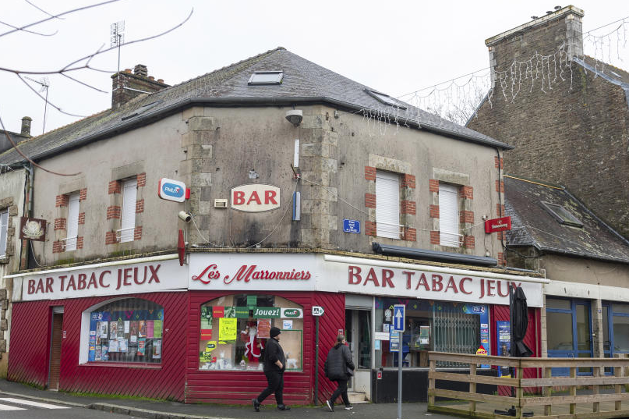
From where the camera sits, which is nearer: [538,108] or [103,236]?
[103,236]

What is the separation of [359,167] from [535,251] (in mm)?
5802

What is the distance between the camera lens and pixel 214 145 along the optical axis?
14445 millimetres

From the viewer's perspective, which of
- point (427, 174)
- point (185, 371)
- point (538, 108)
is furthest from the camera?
point (538, 108)

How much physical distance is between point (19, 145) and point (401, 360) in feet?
63.9

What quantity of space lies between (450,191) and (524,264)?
305cm

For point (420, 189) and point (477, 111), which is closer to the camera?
point (420, 189)

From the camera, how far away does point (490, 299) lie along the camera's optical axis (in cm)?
1650

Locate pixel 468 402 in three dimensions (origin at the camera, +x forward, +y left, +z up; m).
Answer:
(15.82, -3.62, -4.54)

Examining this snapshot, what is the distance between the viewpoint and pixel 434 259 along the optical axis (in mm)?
15716

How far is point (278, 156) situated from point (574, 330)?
10073 mm

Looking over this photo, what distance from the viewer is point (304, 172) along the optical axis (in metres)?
14.2

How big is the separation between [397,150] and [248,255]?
447 centimetres

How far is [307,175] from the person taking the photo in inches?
557

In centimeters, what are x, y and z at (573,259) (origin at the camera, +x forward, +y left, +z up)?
(1849, -706, -137)

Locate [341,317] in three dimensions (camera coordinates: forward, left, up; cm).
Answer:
(1404, -56, -228)

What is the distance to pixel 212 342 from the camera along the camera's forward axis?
1370cm

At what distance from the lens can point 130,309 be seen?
1544 cm

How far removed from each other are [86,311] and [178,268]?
12.3 feet

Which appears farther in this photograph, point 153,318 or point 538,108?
point 538,108

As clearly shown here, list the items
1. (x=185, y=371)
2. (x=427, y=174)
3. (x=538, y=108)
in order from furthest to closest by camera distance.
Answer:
(x=538, y=108)
(x=427, y=174)
(x=185, y=371)

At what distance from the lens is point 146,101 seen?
2039cm

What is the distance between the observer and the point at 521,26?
79.7ft
